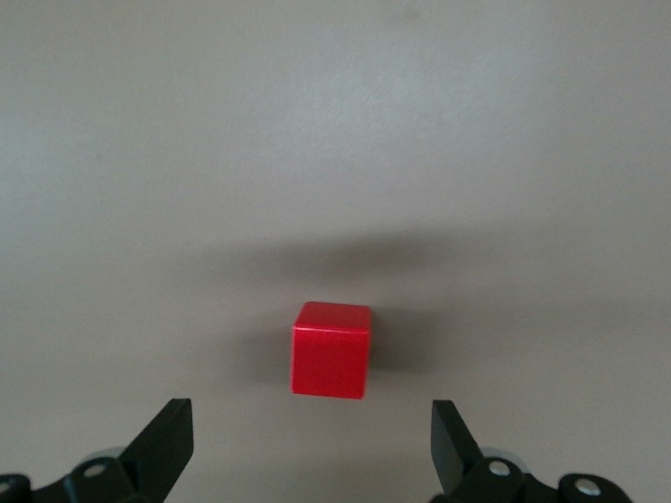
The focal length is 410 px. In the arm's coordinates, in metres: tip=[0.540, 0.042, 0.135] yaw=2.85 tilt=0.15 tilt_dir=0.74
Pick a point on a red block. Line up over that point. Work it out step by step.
Red block: pixel (331, 332)
Going straight down, the gripper lands at: (334, 321)
Offset right in the picture ≈ -0.001 m
Offset up in the picture ≈ -0.004 m
Picture right, in the arm's axes = (cos(yaw), sin(yaw)) = (cos(2.85), sin(2.85)) = (-0.958, 0.287)
Picture up, in the arm's axes = (-sin(yaw), cos(yaw)) = (-0.287, -0.958)
Move = offset right · picture right + offset up · picture up = -0.001 · (-0.958, 0.287) + (-0.004) · (-0.287, -0.958) = (0.002, 0.004) m
New position = tip + move = (0.540, 0.042) + (0.002, 0.004) = (0.542, 0.046) m
Length of the move = √(0.002² + 0.004²) = 0.004 m
Lined up already (within 0.02 m)? 0.004 < 0.02, so yes
